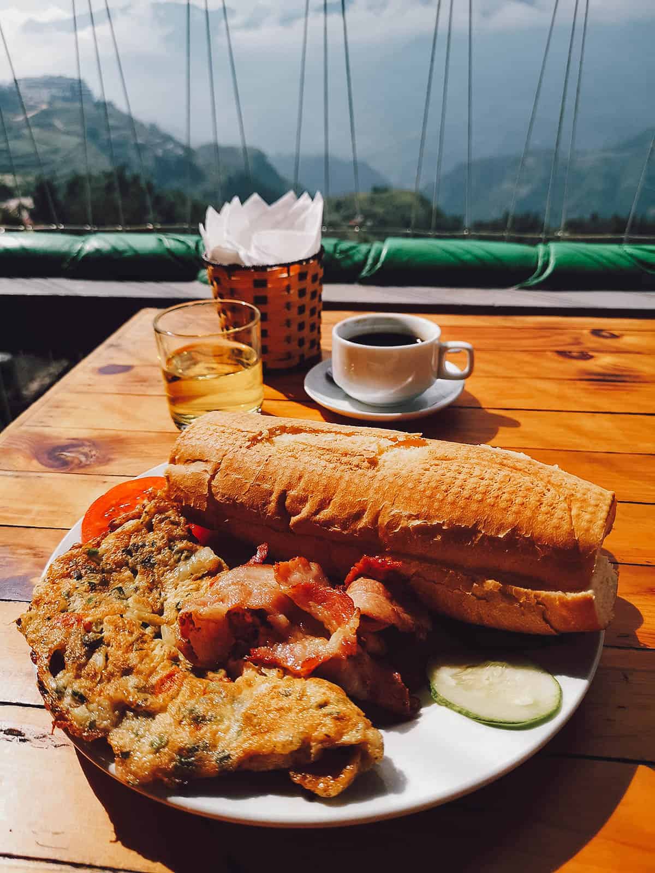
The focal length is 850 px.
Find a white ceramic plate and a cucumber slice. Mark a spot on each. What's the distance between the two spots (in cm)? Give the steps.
White ceramic plate: at (406, 760), depth ≈ 34.3 cm
Cucumber slice: at (494, 689), depth ≈ 36.9 cm
Gap in the image plane ≈ 4.6 cm
Depth gap = 36.9 − 34.3 = 2.6 cm
Straight-line distance = √(gap in the image plane² + depth gap²) = √(4.6² + 2.6²) = 5.3 cm
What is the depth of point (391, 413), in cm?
62.4
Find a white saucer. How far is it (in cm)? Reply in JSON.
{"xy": [380, 413], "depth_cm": 62.5}
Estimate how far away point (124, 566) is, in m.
0.433
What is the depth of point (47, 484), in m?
0.594
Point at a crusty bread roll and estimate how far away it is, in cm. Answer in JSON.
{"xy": [408, 513], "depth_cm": 42.8}
